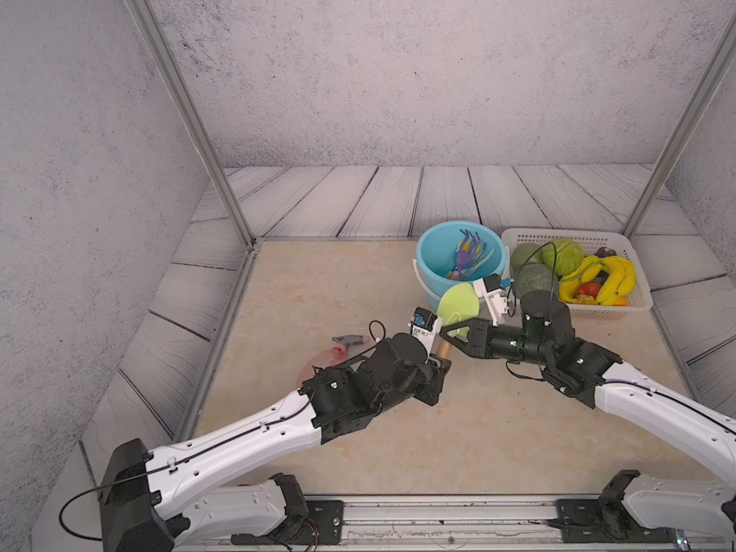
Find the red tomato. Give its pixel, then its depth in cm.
(593, 289), 99.2 cm
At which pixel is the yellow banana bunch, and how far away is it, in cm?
(621, 280), 97.4 cm
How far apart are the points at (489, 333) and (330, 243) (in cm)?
72.1
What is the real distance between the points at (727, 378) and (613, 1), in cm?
83.1
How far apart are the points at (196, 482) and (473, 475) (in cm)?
55.1
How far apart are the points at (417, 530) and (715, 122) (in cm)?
107.1
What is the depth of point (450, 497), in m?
0.783
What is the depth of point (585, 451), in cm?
83.1
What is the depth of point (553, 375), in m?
0.581
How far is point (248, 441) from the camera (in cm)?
45.4
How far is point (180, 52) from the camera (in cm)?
85.9
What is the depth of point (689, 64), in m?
0.883
